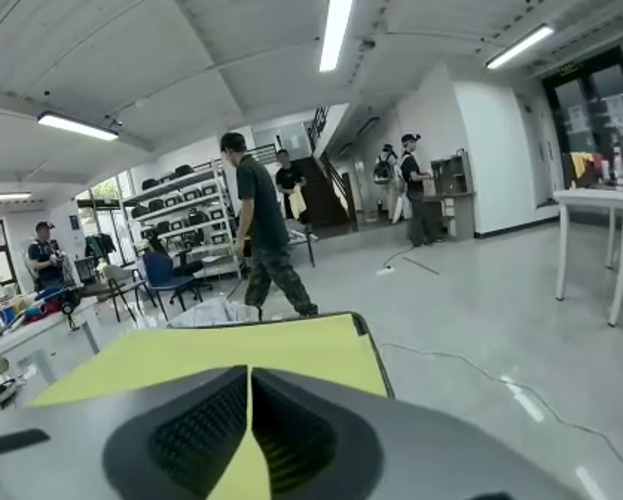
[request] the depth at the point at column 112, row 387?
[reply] 26.6 cm.
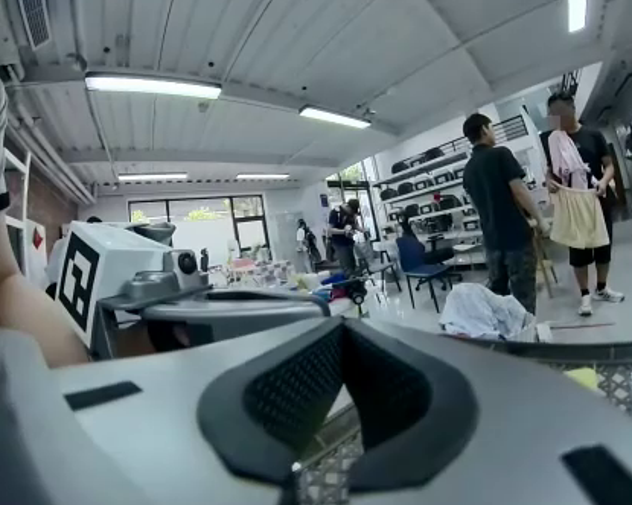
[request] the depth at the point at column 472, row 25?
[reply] 127.7 cm.
